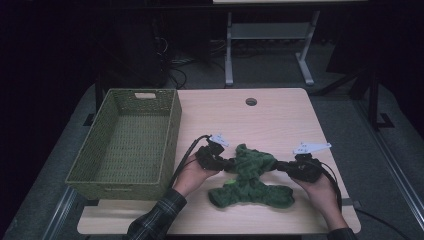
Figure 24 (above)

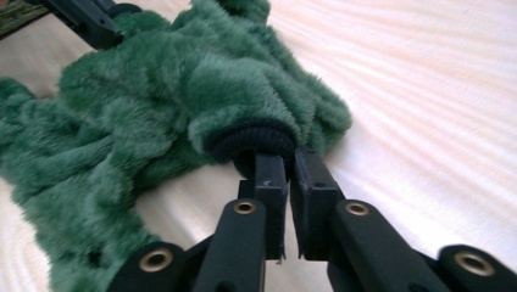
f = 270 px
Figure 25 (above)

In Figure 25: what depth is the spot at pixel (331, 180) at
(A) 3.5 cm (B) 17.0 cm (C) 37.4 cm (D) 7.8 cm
D
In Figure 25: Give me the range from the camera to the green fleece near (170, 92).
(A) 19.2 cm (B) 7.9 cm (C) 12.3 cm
C
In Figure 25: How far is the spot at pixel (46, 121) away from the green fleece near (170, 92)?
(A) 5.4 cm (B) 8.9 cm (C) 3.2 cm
B
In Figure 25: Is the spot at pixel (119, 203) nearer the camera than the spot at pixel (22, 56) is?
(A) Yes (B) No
A
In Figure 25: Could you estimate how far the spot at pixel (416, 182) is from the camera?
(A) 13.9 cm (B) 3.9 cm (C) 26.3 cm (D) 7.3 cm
A
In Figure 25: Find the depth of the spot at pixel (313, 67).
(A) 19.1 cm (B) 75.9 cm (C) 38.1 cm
A
